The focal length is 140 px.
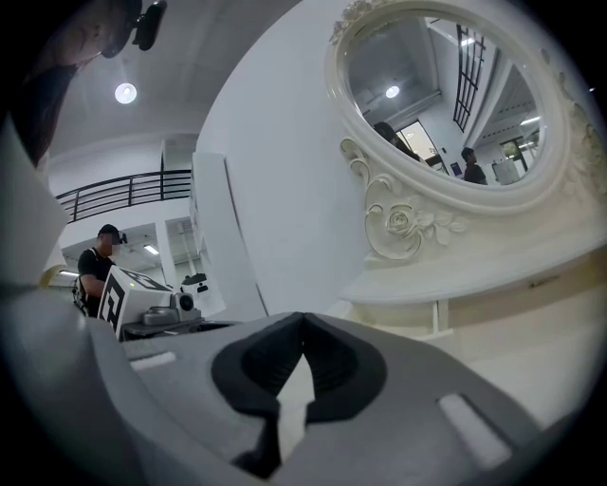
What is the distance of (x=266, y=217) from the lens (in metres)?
0.694

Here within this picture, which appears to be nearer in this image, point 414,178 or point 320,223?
point 414,178

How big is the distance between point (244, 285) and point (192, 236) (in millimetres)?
3942

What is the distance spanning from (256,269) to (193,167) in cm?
92.4

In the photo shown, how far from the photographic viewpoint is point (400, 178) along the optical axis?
9.39 inches

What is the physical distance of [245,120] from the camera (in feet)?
2.300

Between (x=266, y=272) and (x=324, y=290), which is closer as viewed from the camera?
(x=324, y=290)

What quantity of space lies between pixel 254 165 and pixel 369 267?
0.737 m

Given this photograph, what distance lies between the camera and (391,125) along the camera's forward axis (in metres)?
0.248

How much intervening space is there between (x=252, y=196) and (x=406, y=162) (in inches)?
29.18

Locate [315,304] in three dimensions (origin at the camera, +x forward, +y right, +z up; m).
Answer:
(0.558, 0.045, -0.251)

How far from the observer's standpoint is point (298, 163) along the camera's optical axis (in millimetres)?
481

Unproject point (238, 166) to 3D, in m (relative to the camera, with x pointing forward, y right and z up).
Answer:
(0.846, -0.443, 0.515)

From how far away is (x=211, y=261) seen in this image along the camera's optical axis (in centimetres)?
80.4

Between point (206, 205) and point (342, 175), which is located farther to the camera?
point (206, 205)

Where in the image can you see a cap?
(108,231)

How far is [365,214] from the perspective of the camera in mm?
311

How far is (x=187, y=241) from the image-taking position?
3.635m
